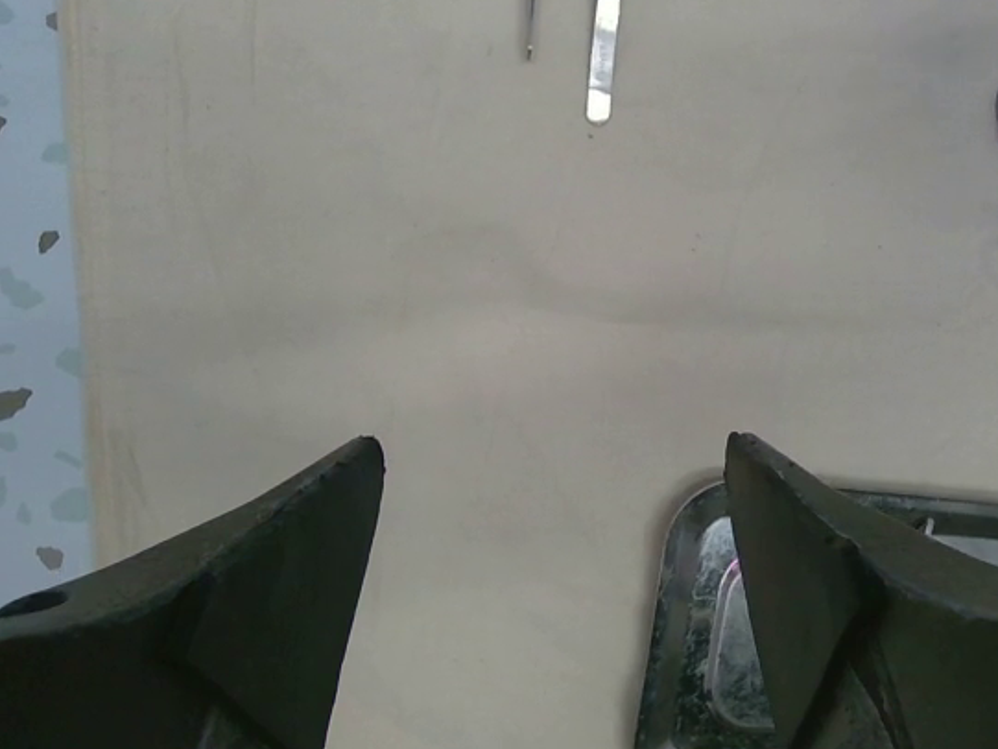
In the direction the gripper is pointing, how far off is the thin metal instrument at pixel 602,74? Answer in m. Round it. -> 0.21 m.
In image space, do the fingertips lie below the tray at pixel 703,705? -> No.
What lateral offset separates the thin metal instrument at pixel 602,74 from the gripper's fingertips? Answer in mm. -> Right: 13 mm.
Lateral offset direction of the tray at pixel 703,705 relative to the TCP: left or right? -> Right.
